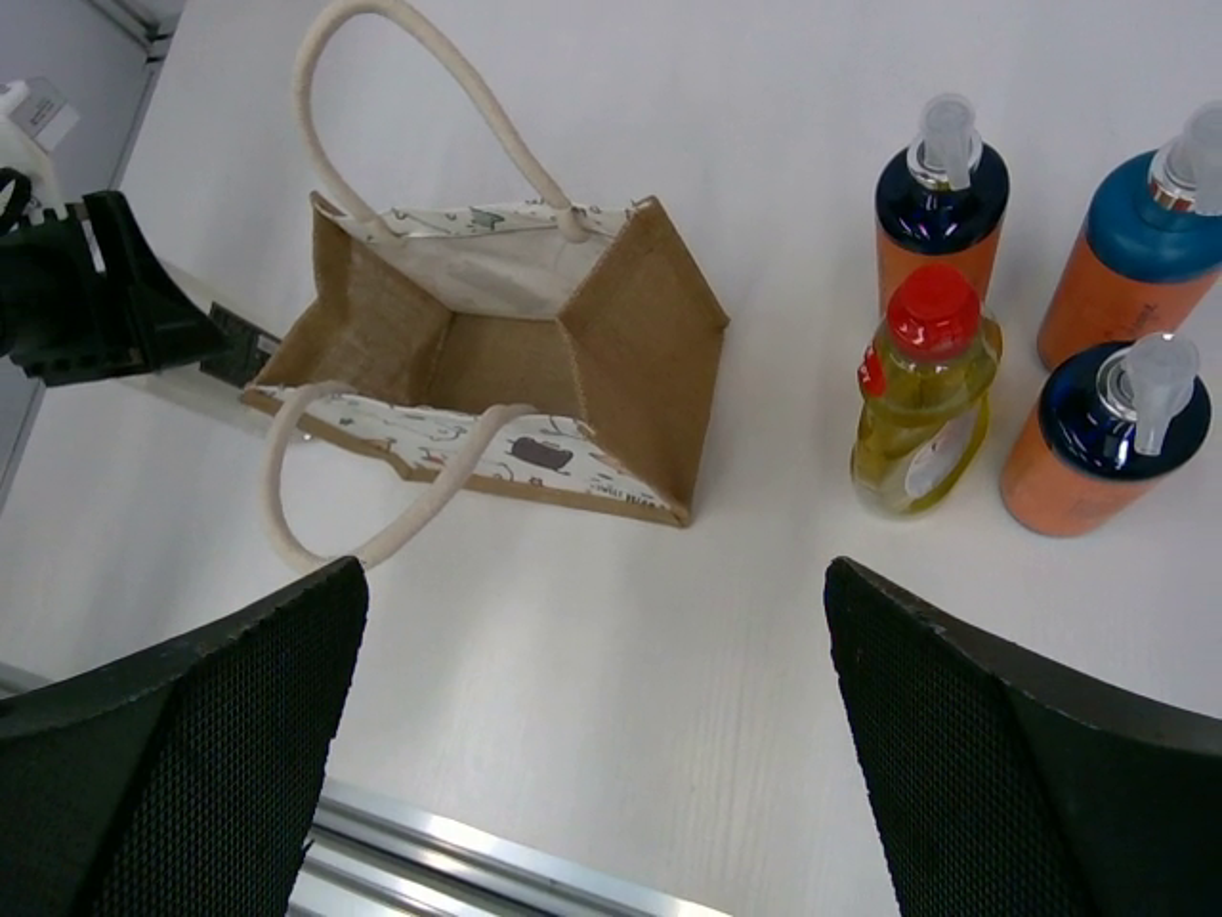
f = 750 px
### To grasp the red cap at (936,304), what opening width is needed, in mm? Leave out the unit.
29

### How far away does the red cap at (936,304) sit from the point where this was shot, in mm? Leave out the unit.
240

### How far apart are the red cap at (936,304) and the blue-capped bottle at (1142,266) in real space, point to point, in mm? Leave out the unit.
117

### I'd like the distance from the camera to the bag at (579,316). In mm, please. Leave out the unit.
355

